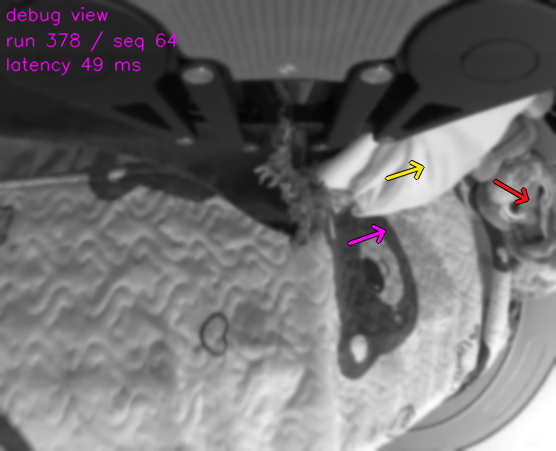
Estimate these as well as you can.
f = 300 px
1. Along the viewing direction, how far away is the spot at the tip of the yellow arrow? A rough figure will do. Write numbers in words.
Ten inches
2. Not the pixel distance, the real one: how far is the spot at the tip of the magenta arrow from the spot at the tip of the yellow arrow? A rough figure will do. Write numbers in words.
Nine inches
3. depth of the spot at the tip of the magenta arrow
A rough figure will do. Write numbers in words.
Nineteen inches
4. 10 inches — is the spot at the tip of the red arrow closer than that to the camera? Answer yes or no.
No
